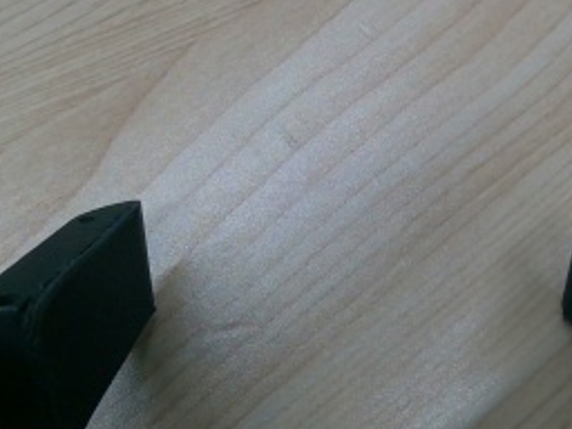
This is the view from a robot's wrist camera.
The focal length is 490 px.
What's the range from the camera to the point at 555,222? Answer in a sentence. The point at 555,222 appears at a camera distance of 4.1 in.
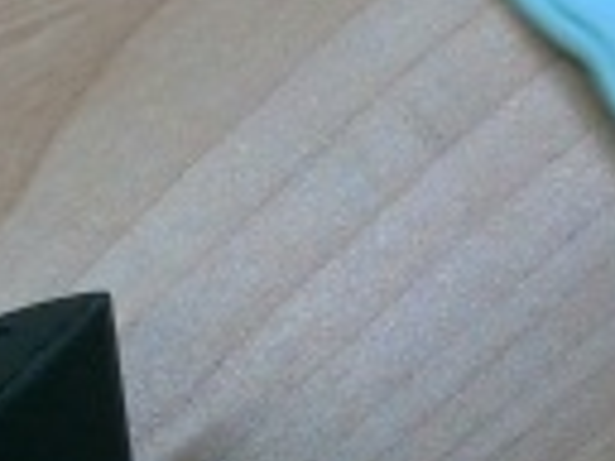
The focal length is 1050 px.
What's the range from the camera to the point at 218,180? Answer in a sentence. The point at 218,180 appears at a camera distance of 4.8 in.
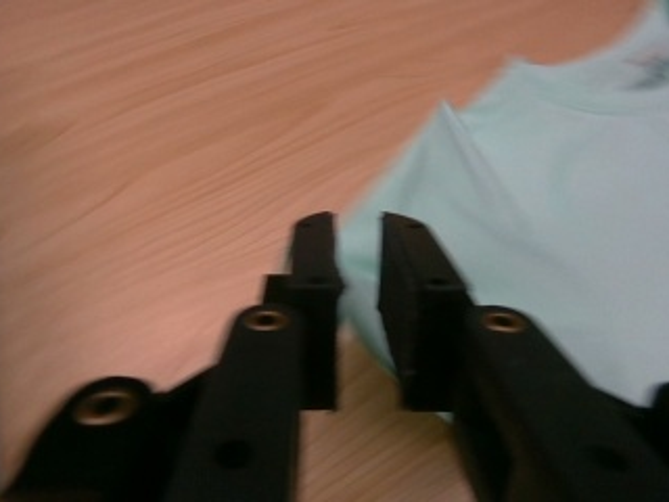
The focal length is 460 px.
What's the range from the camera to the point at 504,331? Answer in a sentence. The point at 504,331 appears at a camera distance of 2.9 in.
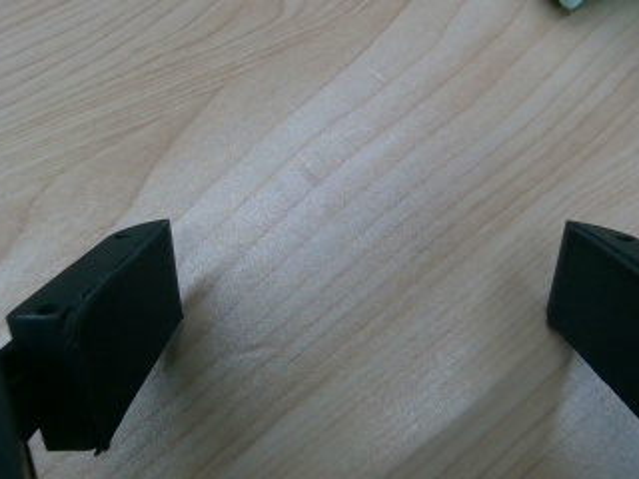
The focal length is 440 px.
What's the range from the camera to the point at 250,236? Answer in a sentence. The point at 250,236 appears at a camera distance of 4.3 in.
